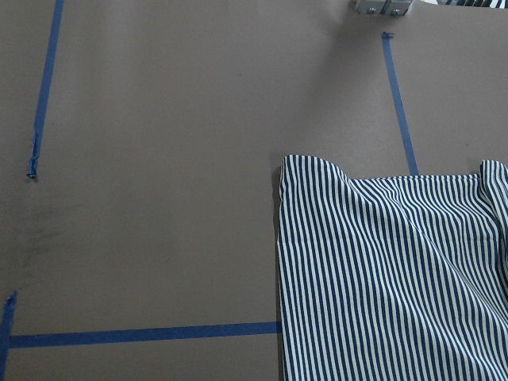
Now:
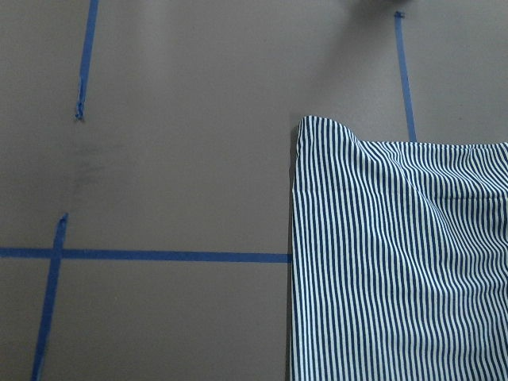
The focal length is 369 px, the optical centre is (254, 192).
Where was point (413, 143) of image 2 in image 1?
[413, 176]
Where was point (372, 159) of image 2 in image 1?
[367, 200]
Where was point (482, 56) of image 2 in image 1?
[484, 73]
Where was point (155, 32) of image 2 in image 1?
[117, 75]
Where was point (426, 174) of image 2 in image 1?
[432, 212]
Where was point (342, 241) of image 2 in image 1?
[339, 301]
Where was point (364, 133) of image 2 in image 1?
[356, 170]
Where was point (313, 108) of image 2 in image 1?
[296, 145]
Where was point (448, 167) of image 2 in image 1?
[457, 202]
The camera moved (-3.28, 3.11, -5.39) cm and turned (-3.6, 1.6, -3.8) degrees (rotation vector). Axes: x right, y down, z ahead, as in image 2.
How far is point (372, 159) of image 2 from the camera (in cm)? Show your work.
Match in image 1: (367, 200)
Lens distortion: small
Corrected for the turn = (367, 200) rotated by (3.6, -1.6, 3.8) degrees = (356, 184)
Disparity in y = 184 - 159 = 25 px
Pixels from centre = 184 - 192 = -8 px
Depth = (focal length * move down - pixels from centre * move ahead) / disparity = (369 * 3.11 - (-8) * (-5.39)) / 25 = (1147.59 - 43.12) / 25 = 1104.47 / 25 = 44.2 cm
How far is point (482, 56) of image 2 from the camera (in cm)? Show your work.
Match in image 1: (484, 73)
Lens distortion: small
Corrected for the turn = (484, 73) rotated by (3.6, -1.6, 3.8) degrees = (483, 65)
Disparity in y = 65 - 56 = 9 px, too small to triangulate
Depth by eye: about 51.7 cm
